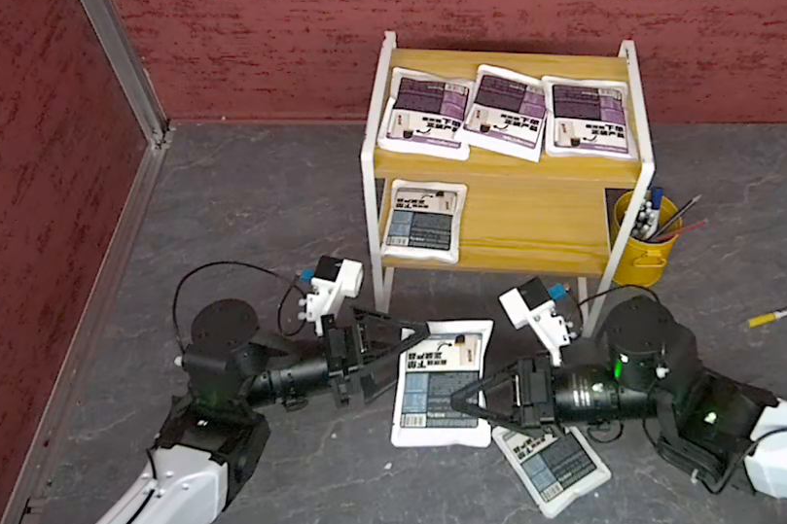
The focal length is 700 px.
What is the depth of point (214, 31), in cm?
112.2
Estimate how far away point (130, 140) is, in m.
1.209
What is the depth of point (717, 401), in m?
0.599
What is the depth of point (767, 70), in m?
1.189
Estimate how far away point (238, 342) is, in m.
0.608
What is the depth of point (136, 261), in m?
1.061
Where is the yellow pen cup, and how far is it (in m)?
(655, 221), 0.983 m
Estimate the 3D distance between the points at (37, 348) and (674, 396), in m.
0.828
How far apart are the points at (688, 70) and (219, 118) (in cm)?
82.4
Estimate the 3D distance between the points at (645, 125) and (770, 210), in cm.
50.2
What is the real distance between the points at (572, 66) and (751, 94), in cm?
54.3
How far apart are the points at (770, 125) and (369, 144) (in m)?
0.827
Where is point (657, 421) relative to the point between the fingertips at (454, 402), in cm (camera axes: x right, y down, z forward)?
17.2, -1.1, -8.8
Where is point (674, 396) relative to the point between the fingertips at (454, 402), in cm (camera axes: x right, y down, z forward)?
18.3, -3.6, -10.1
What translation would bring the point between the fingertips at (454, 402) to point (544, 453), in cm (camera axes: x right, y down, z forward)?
10.8, 11.6, 17.9
